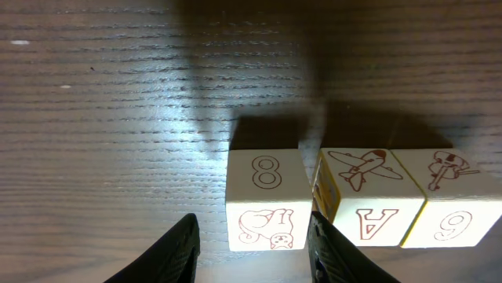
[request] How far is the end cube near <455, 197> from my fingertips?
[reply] 7.4 cm.
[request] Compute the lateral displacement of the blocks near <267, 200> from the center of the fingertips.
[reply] 0.6 cm right.
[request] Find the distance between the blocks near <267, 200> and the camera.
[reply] 8.5 cm.
